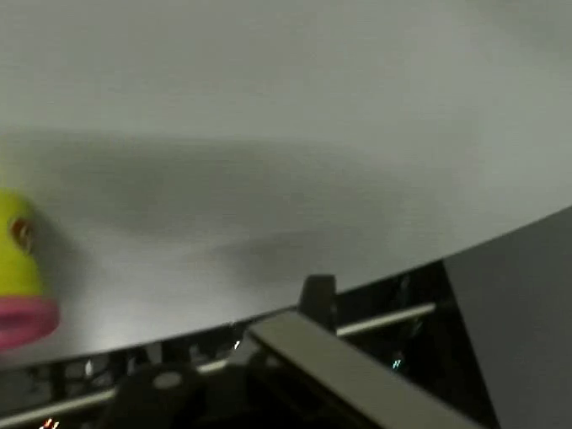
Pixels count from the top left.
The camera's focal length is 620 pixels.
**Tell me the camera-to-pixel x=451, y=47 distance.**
26.2 cm

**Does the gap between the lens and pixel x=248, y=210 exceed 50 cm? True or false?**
false

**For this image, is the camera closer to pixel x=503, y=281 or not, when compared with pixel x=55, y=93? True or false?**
false

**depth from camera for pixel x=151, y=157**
28.8 cm

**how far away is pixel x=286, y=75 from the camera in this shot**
25.4 cm

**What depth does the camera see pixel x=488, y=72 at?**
28.9 cm

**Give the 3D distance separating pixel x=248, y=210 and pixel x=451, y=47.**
15.4 cm

